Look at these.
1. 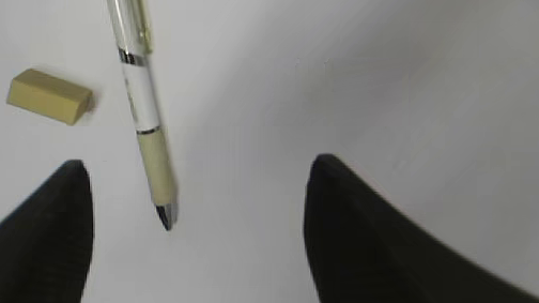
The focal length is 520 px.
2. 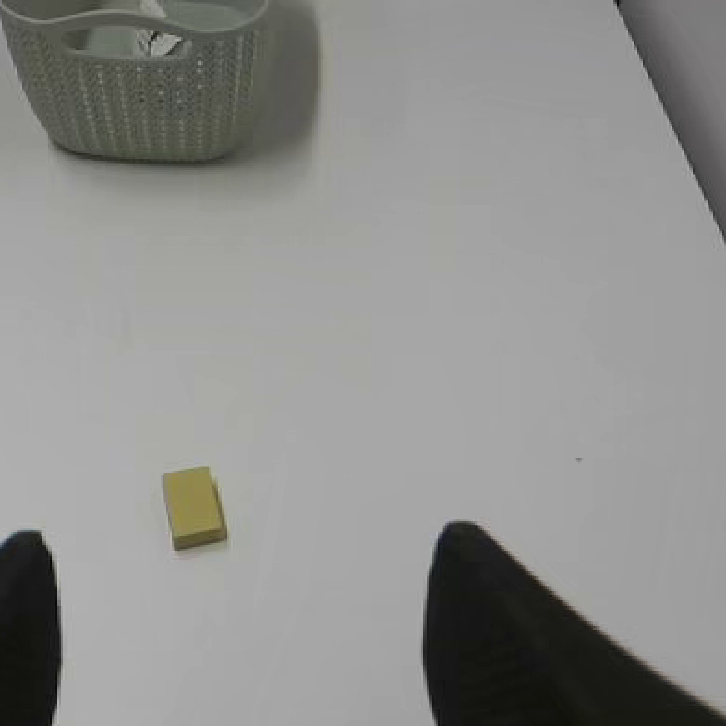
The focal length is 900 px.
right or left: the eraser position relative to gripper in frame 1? Left.
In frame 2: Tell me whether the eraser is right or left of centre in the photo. Left.
